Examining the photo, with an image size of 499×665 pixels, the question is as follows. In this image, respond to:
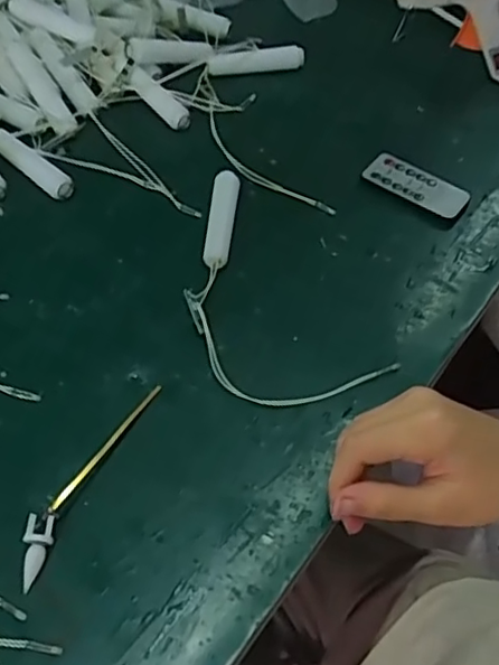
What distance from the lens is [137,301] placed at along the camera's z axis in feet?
1.572

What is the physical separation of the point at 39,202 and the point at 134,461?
0.791ft

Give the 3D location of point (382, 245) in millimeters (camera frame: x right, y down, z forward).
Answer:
(102, -66, 518)

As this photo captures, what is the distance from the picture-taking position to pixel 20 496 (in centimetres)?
38.4

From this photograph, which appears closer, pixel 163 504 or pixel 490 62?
pixel 163 504

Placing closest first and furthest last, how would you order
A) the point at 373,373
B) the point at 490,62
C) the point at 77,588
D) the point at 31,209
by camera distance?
the point at 77,588
the point at 373,373
the point at 31,209
the point at 490,62

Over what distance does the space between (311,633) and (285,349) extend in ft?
1.071

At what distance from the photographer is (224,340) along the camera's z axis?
0.455 meters

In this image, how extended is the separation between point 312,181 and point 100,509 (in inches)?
12.23

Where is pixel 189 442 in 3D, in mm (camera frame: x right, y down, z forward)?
(-36, 66, 407)

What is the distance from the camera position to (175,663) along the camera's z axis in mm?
333

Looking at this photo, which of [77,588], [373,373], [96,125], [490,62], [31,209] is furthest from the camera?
[490,62]

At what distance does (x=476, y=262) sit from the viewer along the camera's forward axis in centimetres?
51.5

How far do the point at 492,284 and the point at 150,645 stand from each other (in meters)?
0.342

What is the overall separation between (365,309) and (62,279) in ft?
0.710

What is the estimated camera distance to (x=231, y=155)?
0.577m

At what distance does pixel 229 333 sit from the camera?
46.0cm

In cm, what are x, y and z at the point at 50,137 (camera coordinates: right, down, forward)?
(-16.4, -16.1, 57.7)

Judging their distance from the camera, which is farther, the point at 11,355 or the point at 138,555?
the point at 11,355

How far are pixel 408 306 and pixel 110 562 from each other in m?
0.267

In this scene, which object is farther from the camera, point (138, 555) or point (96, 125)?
point (96, 125)

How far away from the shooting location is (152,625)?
13.48 inches

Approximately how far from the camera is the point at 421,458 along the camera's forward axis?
319 millimetres
